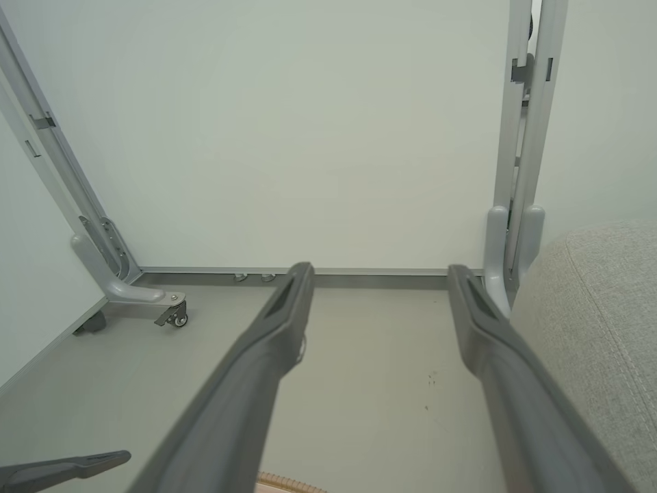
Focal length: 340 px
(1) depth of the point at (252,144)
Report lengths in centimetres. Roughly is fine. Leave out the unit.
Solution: 75
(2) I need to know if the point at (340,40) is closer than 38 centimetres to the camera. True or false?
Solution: False
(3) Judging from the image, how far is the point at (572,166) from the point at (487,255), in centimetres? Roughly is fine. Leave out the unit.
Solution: 24
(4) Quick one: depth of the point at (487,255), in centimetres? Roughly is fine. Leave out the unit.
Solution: 72
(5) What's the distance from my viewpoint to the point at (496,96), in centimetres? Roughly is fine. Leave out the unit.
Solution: 57
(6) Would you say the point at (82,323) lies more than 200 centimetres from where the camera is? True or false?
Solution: False
